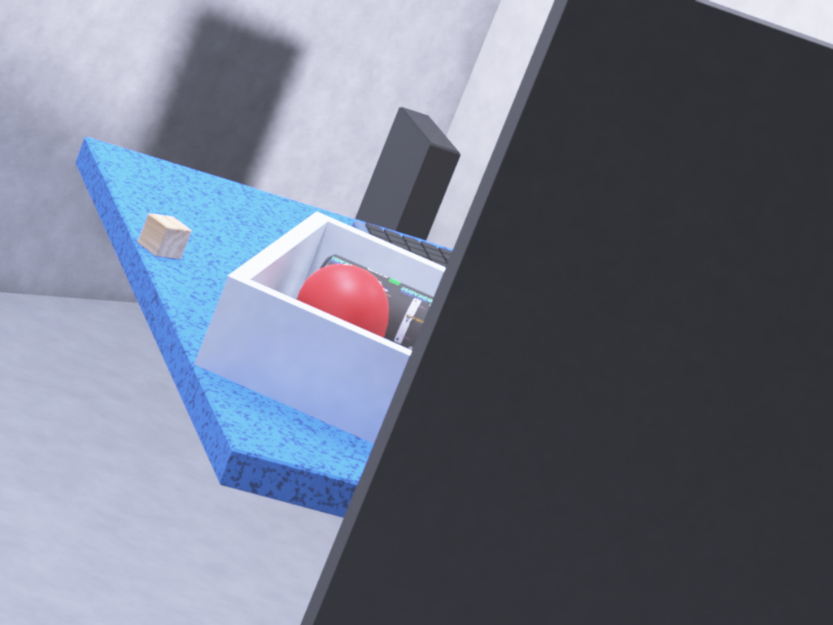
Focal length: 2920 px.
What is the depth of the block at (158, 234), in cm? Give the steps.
Real size ~ 3.9 cm
Edge pixels: (142, 228), (185, 244)
Apparent size = sqrt((185 - 142)**2 + (244 - 228)**2) = 46 px
Distance = focal length * real size / apparent size = 2920 * 3.9 / 46 = 247.6 cm
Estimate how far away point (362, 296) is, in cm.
226.2
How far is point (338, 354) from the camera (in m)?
2.20
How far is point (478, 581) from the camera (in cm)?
182.1
